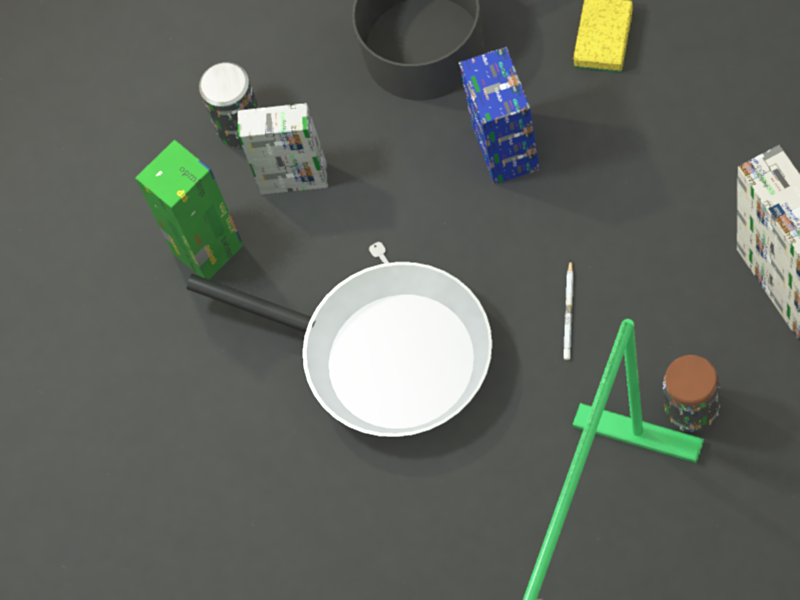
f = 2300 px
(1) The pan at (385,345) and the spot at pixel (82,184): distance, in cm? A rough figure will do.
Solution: 49 centimeters.
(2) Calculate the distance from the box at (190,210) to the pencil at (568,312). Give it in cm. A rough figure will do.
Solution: 50 centimeters.
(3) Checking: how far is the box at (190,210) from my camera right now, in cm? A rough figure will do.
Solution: 288 centimeters.
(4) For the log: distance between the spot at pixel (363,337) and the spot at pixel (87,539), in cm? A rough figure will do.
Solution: 43 centimeters.
